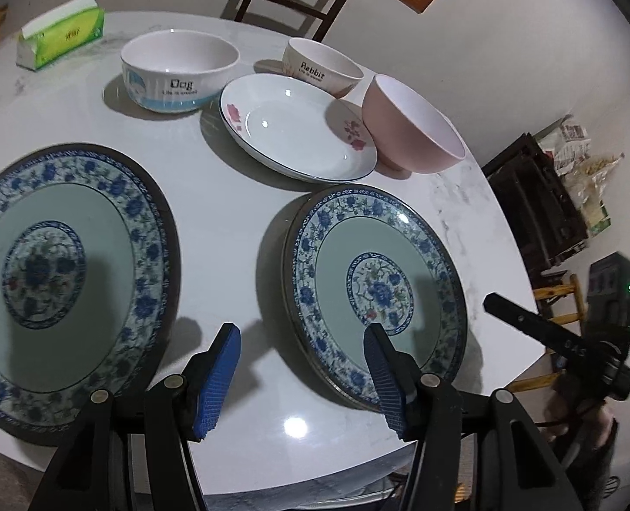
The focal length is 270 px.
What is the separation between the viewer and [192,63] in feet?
0.69

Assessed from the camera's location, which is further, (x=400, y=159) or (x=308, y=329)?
(x=400, y=159)

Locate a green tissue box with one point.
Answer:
(61, 34)

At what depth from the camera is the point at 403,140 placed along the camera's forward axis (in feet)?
0.83

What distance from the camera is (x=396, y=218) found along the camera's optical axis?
25.6 centimetres

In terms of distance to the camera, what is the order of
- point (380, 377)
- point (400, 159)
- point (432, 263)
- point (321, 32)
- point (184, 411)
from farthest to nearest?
point (321, 32), point (400, 159), point (432, 263), point (380, 377), point (184, 411)

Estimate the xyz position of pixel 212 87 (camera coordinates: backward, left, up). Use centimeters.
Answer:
(-18.4, 8.6, 14.5)

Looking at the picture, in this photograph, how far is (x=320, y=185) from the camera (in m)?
0.25

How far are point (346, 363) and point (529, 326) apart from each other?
0.507ft

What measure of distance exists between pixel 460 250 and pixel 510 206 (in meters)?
1.86

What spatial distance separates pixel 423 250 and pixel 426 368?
0.388 ft

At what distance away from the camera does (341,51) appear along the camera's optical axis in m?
0.95

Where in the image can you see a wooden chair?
(289, 4)

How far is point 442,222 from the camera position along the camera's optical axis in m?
0.33

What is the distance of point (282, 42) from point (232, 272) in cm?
49.1

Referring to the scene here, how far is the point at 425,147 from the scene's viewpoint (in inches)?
9.80

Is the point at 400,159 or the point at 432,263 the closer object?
the point at 432,263

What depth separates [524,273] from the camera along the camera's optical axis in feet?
1.50

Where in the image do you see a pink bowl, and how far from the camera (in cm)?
(409,134), 24.4 cm

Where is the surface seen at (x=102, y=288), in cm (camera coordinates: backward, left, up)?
(-11.9, 12.3, -1.9)
